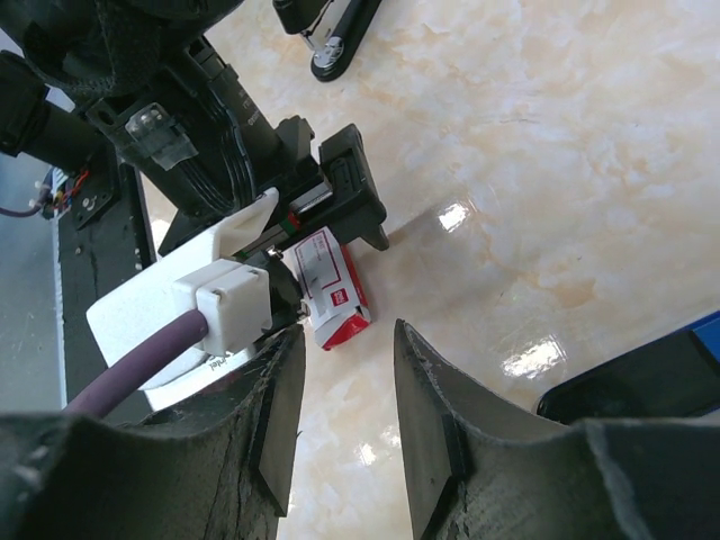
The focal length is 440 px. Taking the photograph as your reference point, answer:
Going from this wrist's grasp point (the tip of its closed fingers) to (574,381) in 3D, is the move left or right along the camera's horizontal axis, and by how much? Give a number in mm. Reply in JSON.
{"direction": "right", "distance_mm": 82}

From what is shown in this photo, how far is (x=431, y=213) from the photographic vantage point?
28.1cm

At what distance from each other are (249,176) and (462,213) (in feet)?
0.462

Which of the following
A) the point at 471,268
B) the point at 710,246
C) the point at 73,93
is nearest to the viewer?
the point at 73,93

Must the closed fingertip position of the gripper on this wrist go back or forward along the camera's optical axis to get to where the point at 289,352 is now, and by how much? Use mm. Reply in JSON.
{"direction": "back", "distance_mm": 36}

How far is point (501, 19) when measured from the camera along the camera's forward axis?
0.966 ft

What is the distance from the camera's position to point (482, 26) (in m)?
0.301

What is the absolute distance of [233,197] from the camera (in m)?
0.184

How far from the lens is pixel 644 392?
0.490ft

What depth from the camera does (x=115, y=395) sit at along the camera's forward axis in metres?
0.101

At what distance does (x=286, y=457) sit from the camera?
0.106 meters

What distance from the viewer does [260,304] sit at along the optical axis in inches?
5.13

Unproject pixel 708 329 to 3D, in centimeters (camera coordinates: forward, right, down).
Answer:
(15.3, 12.3, 1.9)

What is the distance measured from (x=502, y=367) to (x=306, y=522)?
0.151 m

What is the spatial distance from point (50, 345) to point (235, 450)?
0.494m

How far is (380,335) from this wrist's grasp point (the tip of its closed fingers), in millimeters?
128

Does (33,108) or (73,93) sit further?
(33,108)

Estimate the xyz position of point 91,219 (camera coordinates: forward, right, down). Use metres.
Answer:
(0.472, -0.290, -0.058)

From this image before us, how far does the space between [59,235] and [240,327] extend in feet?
1.614

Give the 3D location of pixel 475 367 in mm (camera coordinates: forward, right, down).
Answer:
(241, 63, 51)

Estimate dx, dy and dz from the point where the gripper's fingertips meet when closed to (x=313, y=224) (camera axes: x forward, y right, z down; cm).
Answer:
(4.0, -1.6, -4.1)

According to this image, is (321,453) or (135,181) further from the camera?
(135,181)

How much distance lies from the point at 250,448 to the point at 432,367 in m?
0.049

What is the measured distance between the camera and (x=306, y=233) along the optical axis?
19.2cm

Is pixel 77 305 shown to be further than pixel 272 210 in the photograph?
Yes

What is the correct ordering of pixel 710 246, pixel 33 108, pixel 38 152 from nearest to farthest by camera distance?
pixel 710 246 → pixel 33 108 → pixel 38 152

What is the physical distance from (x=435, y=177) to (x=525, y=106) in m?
0.068
